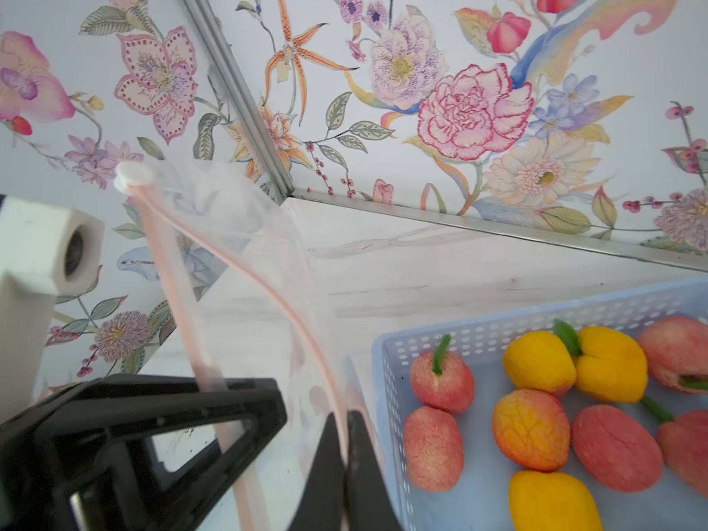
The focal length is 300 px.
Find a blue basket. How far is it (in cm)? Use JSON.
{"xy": [663, 512], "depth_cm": 25.3}
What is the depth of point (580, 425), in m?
0.279
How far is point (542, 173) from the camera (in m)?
0.426
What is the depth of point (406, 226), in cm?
56.5
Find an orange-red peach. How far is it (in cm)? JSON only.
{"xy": [432, 434], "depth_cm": 29.0}
